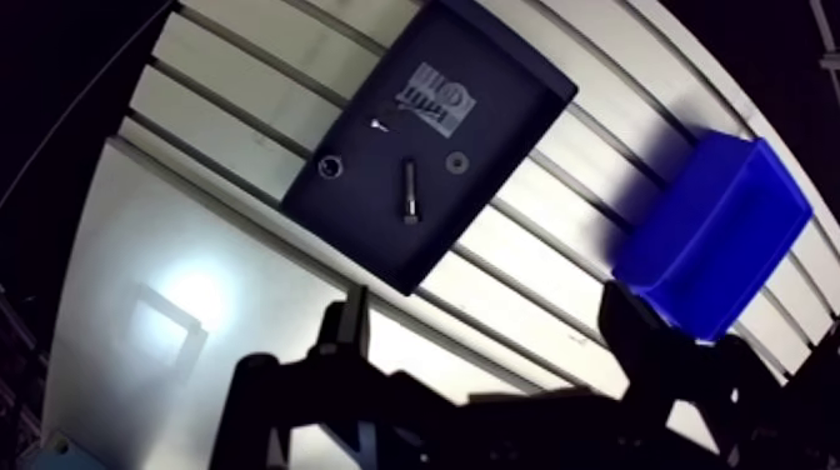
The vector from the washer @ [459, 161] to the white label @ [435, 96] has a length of 54 millimetres.
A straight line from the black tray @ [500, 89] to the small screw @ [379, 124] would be 96 millimetres long.
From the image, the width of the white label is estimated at 36 millimetres.
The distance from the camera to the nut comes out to 366 millimetres.
